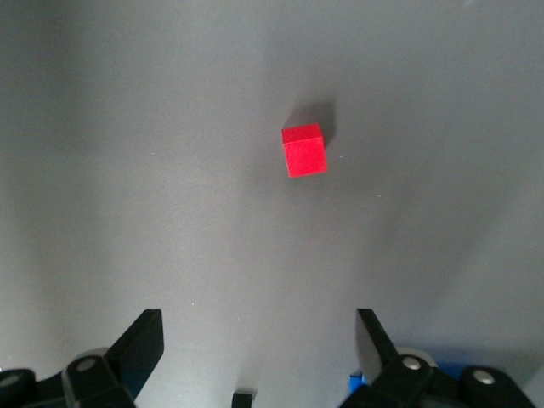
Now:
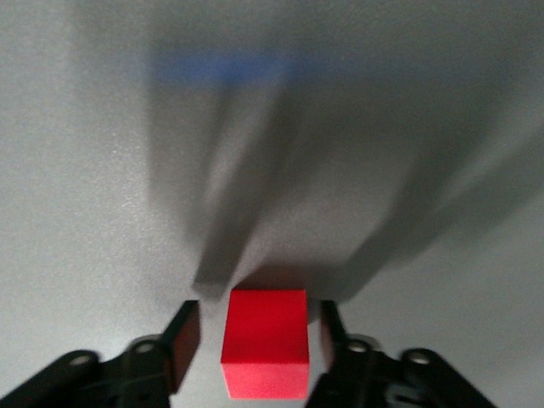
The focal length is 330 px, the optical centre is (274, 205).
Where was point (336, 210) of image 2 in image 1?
[314, 72]
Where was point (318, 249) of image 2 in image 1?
[312, 95]
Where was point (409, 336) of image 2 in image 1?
[370, 148]
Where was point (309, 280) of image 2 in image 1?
[312, 116]
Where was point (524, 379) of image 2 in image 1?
[444, 174]
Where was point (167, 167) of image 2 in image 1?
[246, 63]
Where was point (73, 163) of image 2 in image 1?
[210, 69]
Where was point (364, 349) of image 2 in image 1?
on the gripper
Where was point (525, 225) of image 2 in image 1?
[395, 64]
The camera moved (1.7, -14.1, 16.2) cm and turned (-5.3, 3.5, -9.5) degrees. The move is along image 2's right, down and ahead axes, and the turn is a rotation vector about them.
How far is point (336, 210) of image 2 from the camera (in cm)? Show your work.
Match in image 1: (314, 72)
Lens distortion: small
With the camera's turn undone = (314, 72) rotated by (5.3, -3.5, 9.5) degrees = (320, 44)
Parallax in y = 44 - 210 = -166 px
Pixels from centre = 44 - 205 = -161 px
Depth = (focal length × move down - pixels from centre × move ahead) / parallax = (330 × (-14.1) - (-161) × 16.2) / (-166) = (-4653 - (-2608.2)) / (-166) = -2044.8 / (-166) = 12.3 cm
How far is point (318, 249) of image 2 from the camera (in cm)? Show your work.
Match in image 1: (312, 95)
Lens distortion: small
With the camera's turn undone = (312, 95) rotated by (5.3, -3.5, 9.5) degrees = (313, 67)
Parallax in y = 67 - 249 = -182 px
Pixels from centre = 67 - 205 = -138 px
Depth = (focal length × move down - pixels from centre × move ahead) / parallax = (330 × (-14.1) - (-138) × 16.2) / (-182) = (-4653 - (-2235.6)) / (-182) = -2417.4 / (-182) = 13.3 cm
